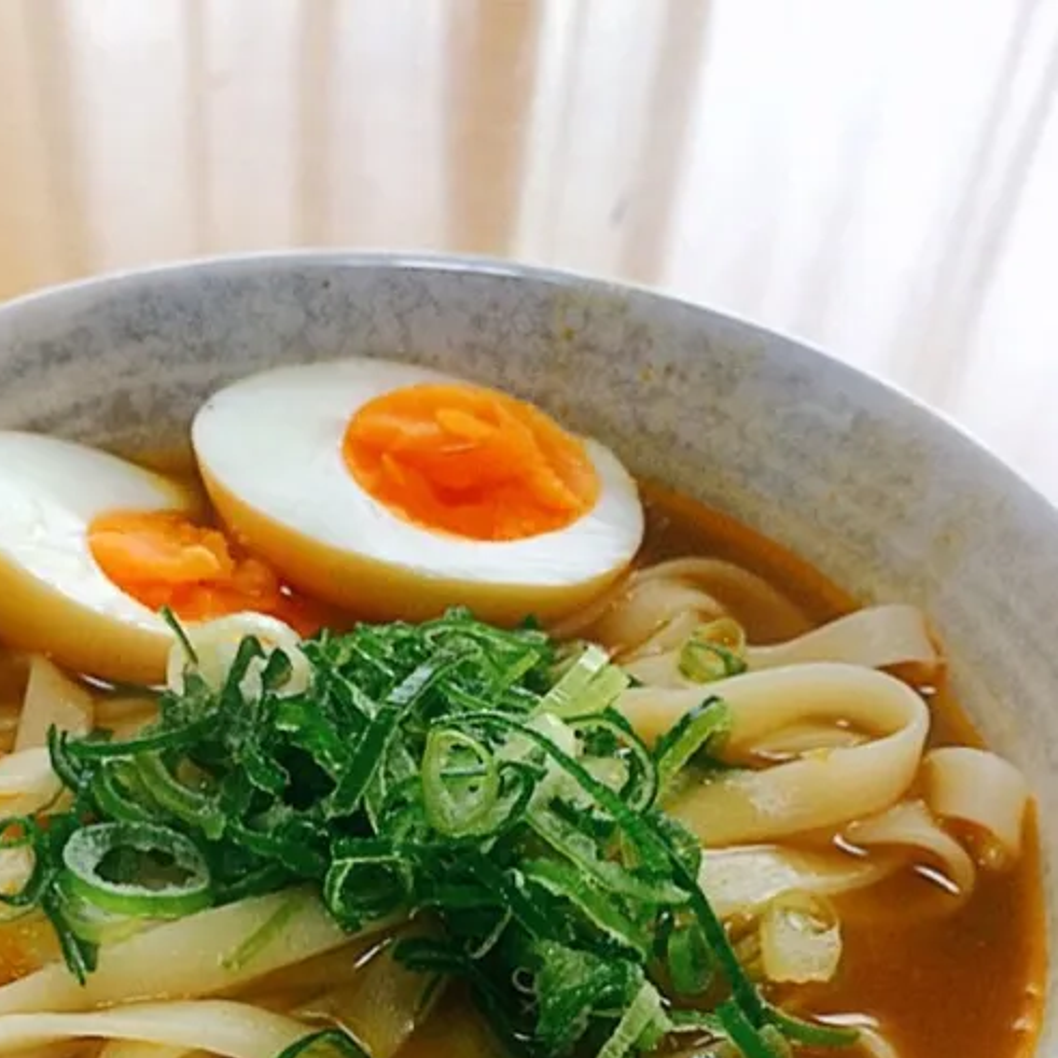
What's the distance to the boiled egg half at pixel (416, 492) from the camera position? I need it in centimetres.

31.8 cm.

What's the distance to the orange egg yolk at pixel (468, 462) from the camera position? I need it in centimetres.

31.7 cm.

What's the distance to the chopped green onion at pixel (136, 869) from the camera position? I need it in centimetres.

27.0 cm.

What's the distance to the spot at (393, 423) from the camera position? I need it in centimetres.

31.9 cm.

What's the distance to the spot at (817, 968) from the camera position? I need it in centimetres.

27.7 cm.

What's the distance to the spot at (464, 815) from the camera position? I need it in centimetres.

26.0 cm.

